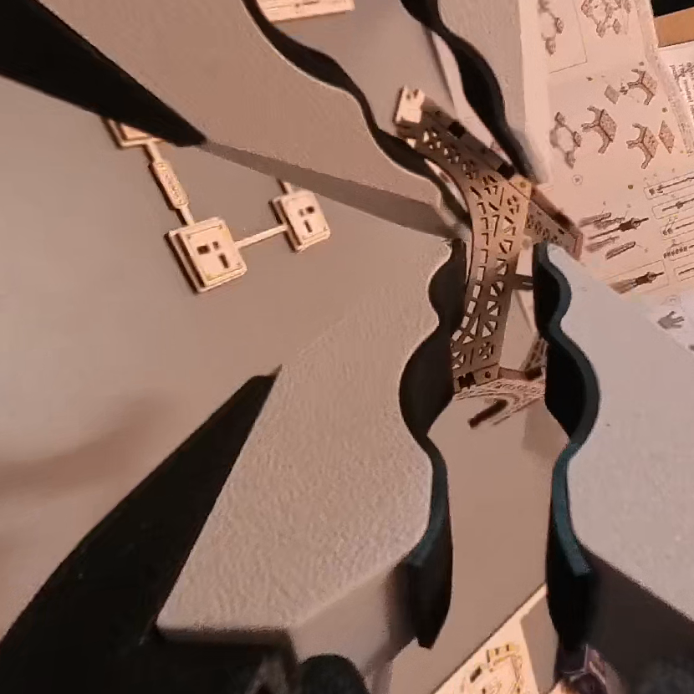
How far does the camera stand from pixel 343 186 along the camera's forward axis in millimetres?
126

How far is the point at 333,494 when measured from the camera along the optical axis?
0.08 metres

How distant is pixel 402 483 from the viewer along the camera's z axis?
79mm

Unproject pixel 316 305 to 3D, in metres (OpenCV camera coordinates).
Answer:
(-0.010, -0.021, 0.322)

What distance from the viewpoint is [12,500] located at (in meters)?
0.22

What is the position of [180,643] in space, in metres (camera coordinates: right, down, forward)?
(-0.014, 0.027, 0.069)

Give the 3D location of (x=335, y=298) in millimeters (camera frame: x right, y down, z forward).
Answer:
(-1, -25, 330)

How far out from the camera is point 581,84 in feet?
1.49

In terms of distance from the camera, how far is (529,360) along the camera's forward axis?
16.8cm

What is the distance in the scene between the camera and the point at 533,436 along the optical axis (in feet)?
1.45

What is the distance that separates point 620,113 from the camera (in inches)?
17.64

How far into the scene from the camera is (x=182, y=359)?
26.6cm
